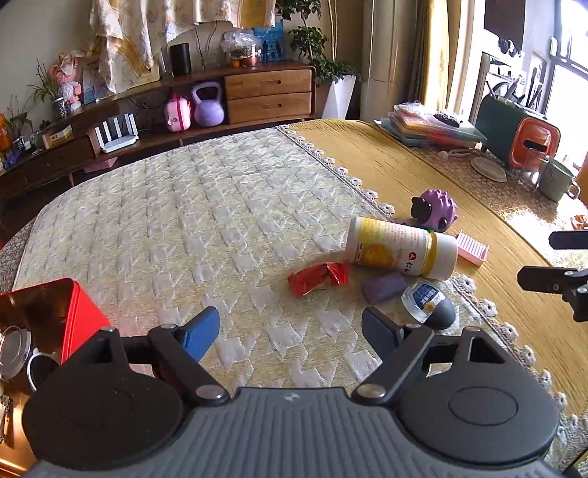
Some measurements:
Planning a pinch grasp: is the bottle seen at (x=413, y=251) narrower than the 0.031 m finger gap?
a) No
b) Yes
a) No

Depth to the purple toy seen at (x=433, y=210), please.
a) 0.190 m
b) 0.129 m
c) 0.280 m
c) 0.280 m

How long would a straight line from the bottle seen at (x=413, y=251) to the purple toy seen at (x=433, y=210) be?
a) 0.165 m
b) 0.085 m
b) 0.085 m

